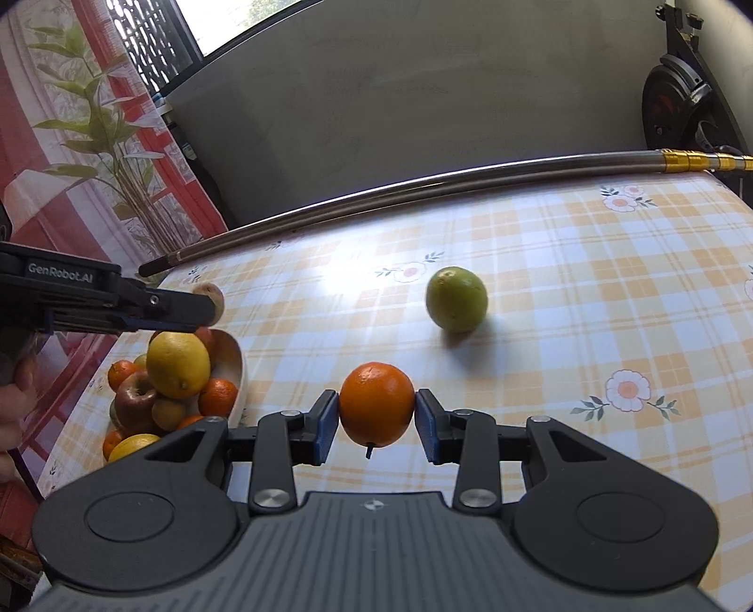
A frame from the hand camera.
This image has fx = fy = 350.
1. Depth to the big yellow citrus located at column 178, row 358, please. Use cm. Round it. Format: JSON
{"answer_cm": 24}
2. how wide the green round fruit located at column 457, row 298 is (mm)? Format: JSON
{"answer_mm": 44}
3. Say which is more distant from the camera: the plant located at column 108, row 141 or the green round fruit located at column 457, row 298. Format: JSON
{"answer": "plant"}
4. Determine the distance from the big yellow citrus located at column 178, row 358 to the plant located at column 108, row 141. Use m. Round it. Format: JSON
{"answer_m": 0.90}
